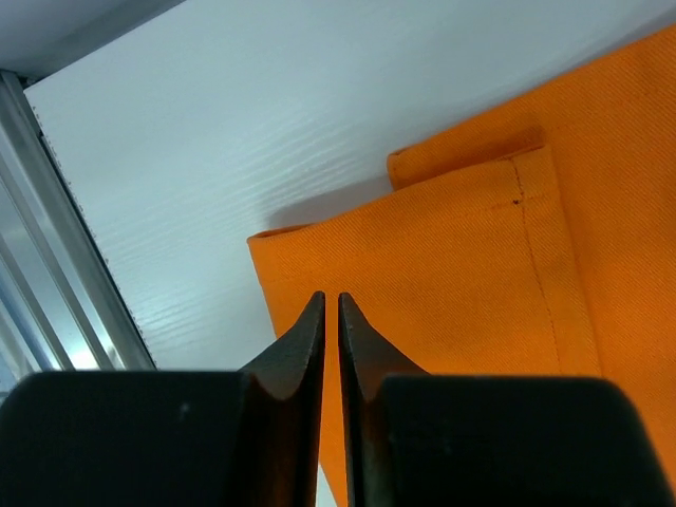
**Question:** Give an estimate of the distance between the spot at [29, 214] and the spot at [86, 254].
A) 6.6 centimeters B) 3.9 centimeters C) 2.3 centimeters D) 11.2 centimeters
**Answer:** B

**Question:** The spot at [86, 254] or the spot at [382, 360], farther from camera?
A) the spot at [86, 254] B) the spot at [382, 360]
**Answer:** A

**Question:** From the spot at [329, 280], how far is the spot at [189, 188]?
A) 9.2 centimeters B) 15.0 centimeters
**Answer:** A

